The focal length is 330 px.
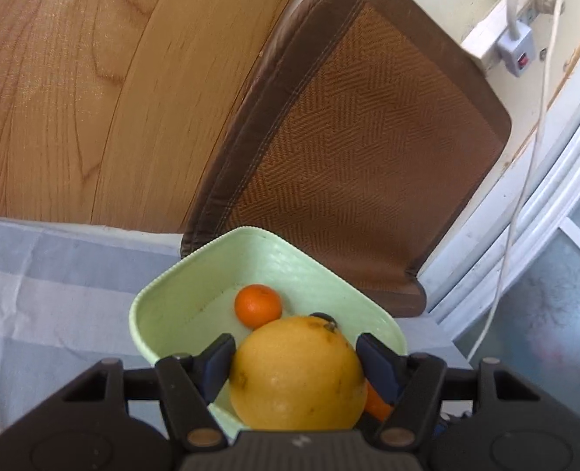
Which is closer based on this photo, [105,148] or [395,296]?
[105,148]

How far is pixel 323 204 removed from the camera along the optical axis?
330 millimetres

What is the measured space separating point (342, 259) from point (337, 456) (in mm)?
355

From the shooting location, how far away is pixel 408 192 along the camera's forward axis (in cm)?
37.1

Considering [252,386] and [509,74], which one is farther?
[509,74]

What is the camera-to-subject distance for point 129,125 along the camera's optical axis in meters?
0.219

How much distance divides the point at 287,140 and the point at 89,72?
0.560ft

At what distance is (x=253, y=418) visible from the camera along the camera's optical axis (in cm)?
11.0

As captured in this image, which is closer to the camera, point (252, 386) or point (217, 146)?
point (252, 386)

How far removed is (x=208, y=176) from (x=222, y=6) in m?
0.141

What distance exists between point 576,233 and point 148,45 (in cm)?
56.6

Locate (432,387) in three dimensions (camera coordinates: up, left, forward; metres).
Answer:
(-0.040, -0.038, 0.073)

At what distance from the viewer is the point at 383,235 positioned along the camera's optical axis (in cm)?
40.5

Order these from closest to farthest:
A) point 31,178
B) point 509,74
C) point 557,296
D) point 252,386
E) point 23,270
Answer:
1. point 252,386
2. point 23,270
3. point 31,178
4. point 509,74
5. point 557,296

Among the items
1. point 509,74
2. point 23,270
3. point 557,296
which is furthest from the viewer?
point 557,296

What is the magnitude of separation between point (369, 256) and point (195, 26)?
13.45 inches

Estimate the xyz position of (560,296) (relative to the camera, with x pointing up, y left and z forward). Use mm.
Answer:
(-82, -408, 360)

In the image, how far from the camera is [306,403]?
10.6 centimetres

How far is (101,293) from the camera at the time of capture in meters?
0.212

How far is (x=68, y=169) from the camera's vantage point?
0.712ft

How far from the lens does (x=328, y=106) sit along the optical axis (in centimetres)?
25.5

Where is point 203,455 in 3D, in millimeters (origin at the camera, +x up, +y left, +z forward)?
(-41, 17, 50)

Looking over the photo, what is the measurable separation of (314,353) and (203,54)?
8.30 inches
